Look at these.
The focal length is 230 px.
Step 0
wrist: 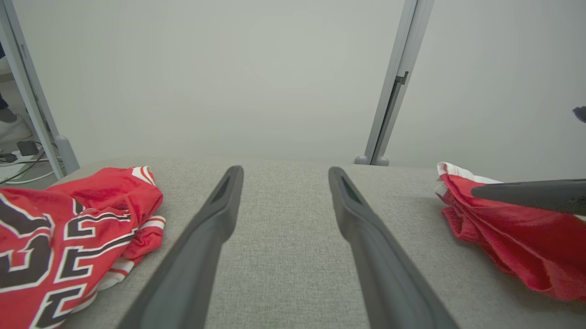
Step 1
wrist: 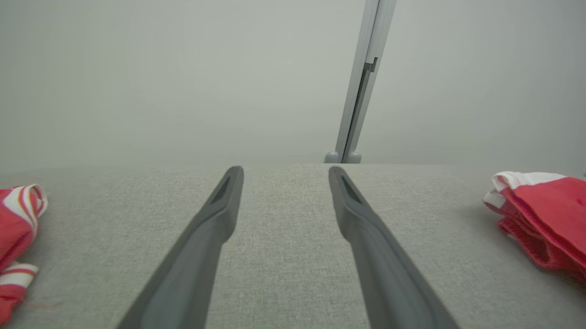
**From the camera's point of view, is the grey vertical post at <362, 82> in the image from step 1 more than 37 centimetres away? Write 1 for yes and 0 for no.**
1

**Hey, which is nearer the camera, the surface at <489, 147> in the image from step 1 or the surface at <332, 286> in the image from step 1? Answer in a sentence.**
Depth-wise, of the surface at <489, 147> in the image from step 1 and the surface at <332, 286> in the image from step 1, the nearer is the surface at <332, 286> in the image from step 1.

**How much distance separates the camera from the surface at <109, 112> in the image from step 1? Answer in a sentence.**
Seen from the camera, the surface at <109, 112> in the image from step 1 lies at a depth of 54.1 centimetres.

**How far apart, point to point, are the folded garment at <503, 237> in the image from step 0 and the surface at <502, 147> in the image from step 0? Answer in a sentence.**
distance from the folded garment at <503, 237> in the image from step 0 to the surface at <502, 147> in the image from step 0 is roughly 69.4 centimetres

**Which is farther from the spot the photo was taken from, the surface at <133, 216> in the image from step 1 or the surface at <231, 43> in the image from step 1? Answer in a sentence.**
Between the surface at <133, 216> in the image from step 1 and the surface at <231, 43> in the image from step 1, the greater distance from the camera belongs to the surface at <231, 43> in the image from step 1.

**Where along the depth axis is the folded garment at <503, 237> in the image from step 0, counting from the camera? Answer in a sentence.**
The folded garment at <503, 237> in the image from step 0 appears at a camera distance of 21.0 centimetres.

